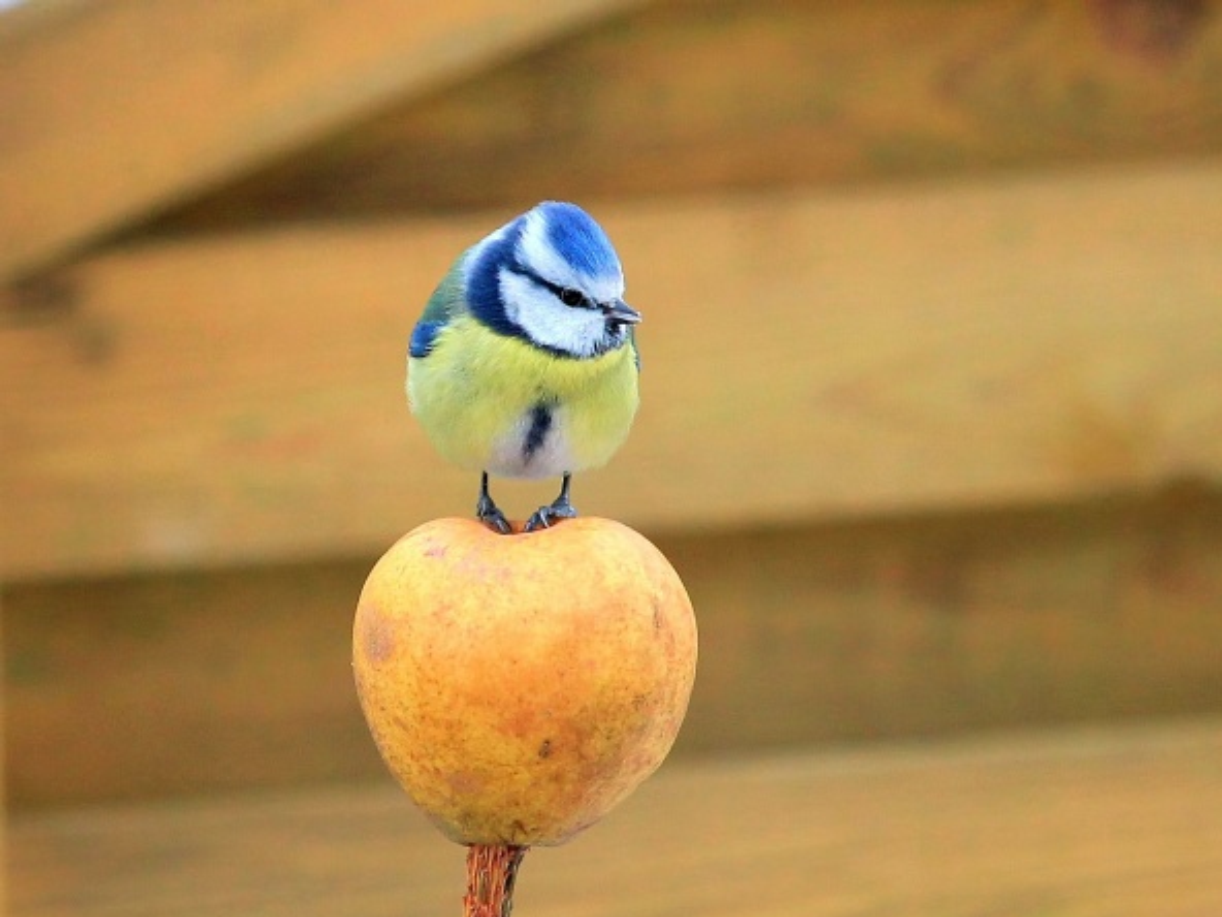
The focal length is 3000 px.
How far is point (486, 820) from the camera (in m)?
0.598
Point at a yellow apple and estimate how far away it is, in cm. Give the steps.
Location: (523, 674)
Edges: (366, 715), (692, 624)
Size in pixels = √((692 − 366)² + (715 − 624)²) = 338 px
True size ≈ 6.8 cm
Distance from the camera = focal length × true size / size in pixels = 3000 × 6.8 / 338 = 60.4 cm
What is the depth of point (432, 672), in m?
0.599
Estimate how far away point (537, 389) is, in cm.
74.5
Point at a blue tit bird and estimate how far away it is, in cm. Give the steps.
Location: (529, 356)
Edges: (500, 529), (554, 203)
Size in pixels = √((554 − 500)² + (529 − 203)²) = 330 px
True size ≈ 8.2 cm
Distance from the camera = focal length × true size / size in pixels = 3000 × 8.2 / 330 = 74.5 cm
